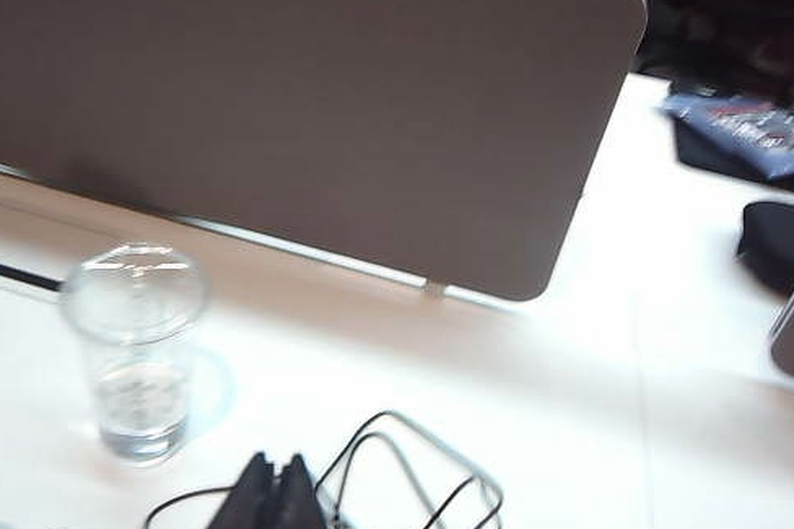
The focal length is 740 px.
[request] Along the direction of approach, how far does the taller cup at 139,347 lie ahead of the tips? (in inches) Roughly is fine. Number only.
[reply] 11
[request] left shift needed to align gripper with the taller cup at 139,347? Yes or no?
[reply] yes
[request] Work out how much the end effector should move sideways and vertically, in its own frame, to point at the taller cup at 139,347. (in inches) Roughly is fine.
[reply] left: 5; down: 9
